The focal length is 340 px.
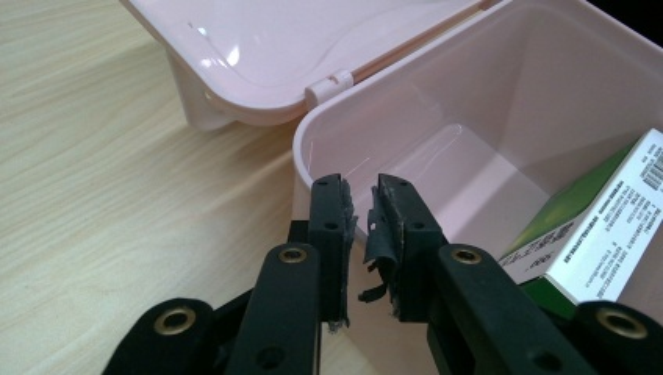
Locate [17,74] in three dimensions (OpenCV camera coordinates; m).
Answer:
(-0.249, -0.090, 0.268)

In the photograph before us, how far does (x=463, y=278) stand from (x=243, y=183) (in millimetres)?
208

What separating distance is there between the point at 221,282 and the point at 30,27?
287mm

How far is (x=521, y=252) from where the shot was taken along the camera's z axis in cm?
21.0

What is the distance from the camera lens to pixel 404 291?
0.08 m

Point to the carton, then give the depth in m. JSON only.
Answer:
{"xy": [601, 227], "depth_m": 0.163}

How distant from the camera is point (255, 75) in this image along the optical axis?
181 mm

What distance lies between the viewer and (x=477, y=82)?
25.5 centimetres

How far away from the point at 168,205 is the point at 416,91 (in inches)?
7.06

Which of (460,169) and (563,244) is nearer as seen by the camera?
(563,244)

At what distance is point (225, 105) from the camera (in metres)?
0.14

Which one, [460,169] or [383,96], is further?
[460,169]

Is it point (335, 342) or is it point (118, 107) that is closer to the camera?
point (335, 342)

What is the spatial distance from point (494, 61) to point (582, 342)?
9.09 inches

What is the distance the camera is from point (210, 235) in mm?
229

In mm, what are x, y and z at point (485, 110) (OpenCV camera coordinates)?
(129, -65, 282)

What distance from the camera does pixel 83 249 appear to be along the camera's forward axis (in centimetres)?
21.2

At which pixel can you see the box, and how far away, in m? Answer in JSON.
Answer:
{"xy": [437, 100], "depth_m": 0.234}

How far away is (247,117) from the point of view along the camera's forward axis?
0.14 metres
